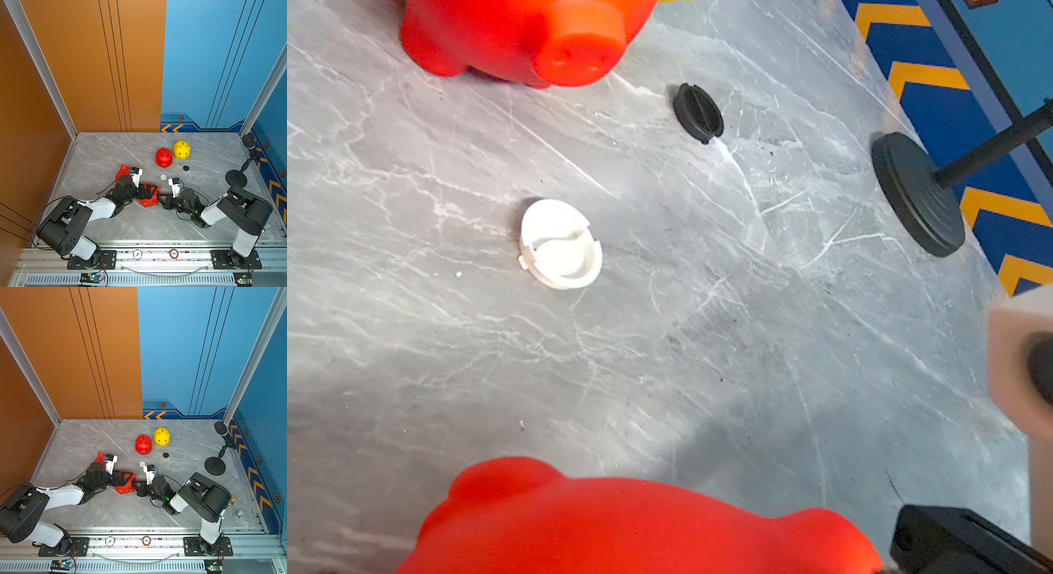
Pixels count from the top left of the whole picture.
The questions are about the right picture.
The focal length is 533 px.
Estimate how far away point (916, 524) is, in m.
0.172
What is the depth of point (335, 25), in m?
0.192
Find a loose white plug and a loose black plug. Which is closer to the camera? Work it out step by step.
Loose white plug: pixel (559, 245), depth: about 20.6 cm
Loose black plug: pixel (699, 113), depth: about 30.9 cm
Comparison: 20.6 < 30.9
Closer: loose white plug
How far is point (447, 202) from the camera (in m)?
0.191
